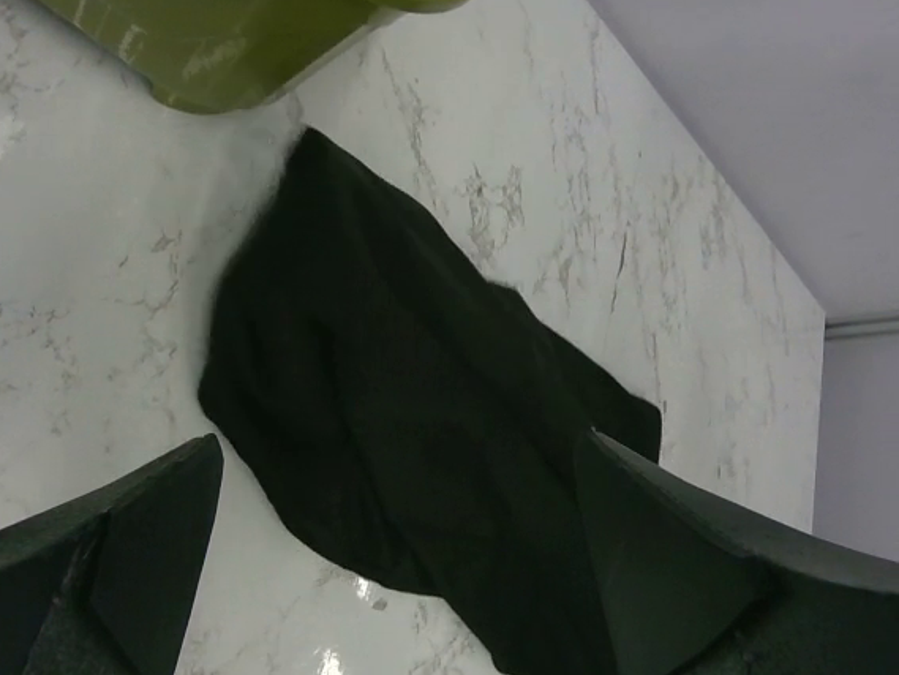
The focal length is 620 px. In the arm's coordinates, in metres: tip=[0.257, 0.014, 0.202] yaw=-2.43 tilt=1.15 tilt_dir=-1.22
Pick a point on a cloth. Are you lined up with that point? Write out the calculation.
Cloth: pixel (405, 413)
Spot straight below the gripper: (154, 450)
Gap right in the image ≈ 0.144 m
Gap up in the image ≈ 0.023 m
Image right, in the arm's axes = (cos(yaw), sin(yaw)) = (cos(-2.43), sin(-2.43)) = (-0.757, -0.653)
Image up, in the arm's axes = (-sin(yaw), cos(yaw)) = (0.653, -0.757)
Move = gap right × image right + gap up × image up = 0.144 × (-0.757, -0.653) + 0.023 × (0.653, -0.757) = (-0.094, -0.111) m
Goal = tip + move = (0.257, 0.014) + (-0.094, -0.111) = (0.163, -0.097) m
Distance to move = √((-0.094)² + (-0.111)²) = 0.145 m
Lined up (within 0.02 m)? 0.145 ≥ 0.02, so no
